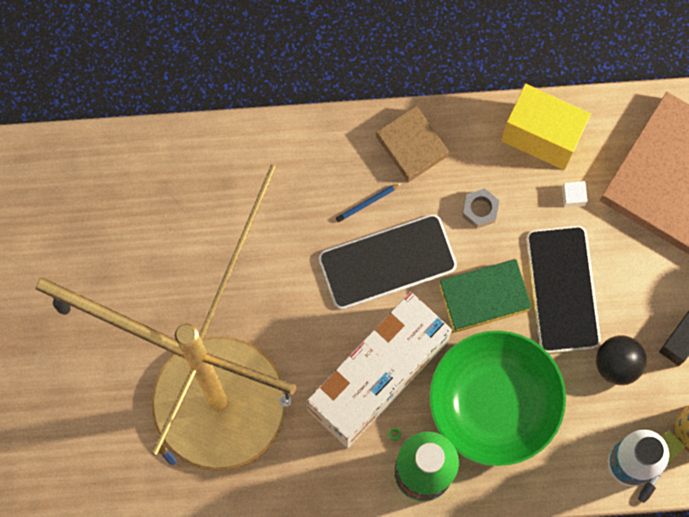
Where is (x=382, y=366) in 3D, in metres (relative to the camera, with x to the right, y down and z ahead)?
(0.042, 0.118, 2.118)

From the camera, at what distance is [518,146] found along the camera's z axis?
2.249 m

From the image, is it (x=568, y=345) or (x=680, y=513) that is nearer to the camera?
(x=568, y=345)

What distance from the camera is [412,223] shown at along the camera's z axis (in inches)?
88.04

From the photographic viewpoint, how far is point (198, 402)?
2188 mm

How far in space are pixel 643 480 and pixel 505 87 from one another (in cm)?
121.6

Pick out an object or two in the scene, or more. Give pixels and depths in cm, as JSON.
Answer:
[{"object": "phone", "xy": [563, 289], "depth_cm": 222.1}]

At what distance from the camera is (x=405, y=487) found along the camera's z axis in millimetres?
2105

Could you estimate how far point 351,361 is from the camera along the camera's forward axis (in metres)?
2.119

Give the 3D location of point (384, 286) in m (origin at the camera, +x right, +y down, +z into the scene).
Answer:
(0.046, 0.032, 2.221)

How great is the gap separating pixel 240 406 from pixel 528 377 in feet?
1.073

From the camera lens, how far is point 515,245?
2.240 meters

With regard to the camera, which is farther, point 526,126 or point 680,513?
point 680,513

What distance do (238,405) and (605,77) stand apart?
4.100 feet

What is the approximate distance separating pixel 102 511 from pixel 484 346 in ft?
1.532

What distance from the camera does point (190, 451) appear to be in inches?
85.72

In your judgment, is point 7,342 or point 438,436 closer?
point 438,436

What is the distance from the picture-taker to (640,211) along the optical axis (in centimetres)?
221.8
